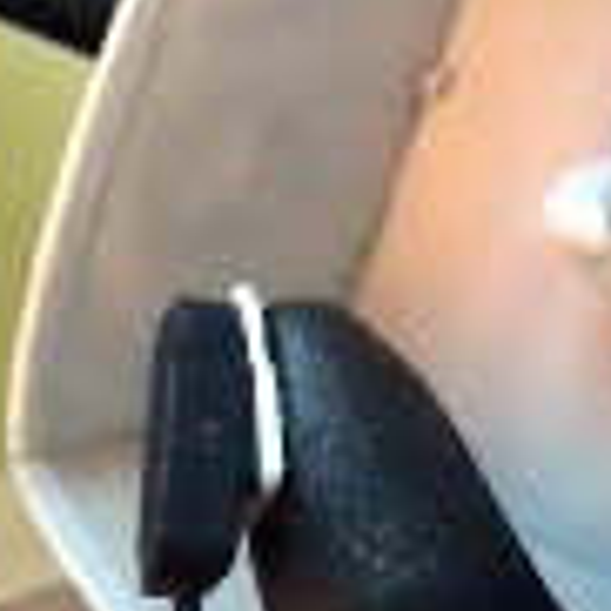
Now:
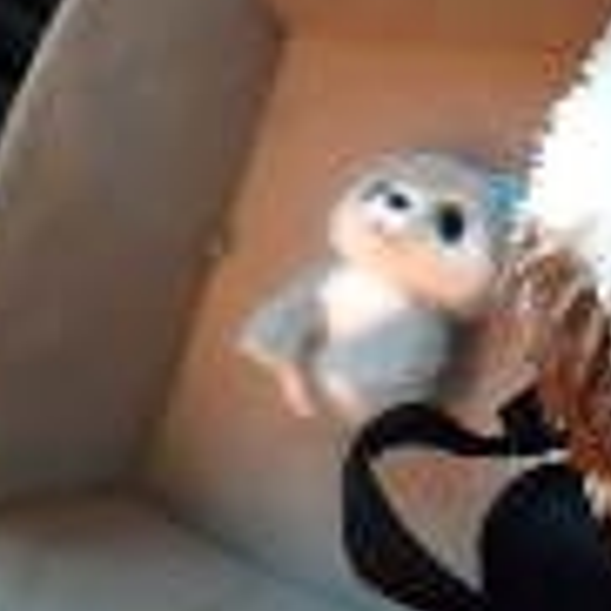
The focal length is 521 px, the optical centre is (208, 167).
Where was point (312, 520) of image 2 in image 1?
[531, 471]
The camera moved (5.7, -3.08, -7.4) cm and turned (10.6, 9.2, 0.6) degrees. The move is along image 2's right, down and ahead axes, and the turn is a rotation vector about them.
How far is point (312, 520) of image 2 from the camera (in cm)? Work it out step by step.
In image 1: (531, 471)
Lens distortion: too large to triangulate
Depth ≈ 25.1 cm
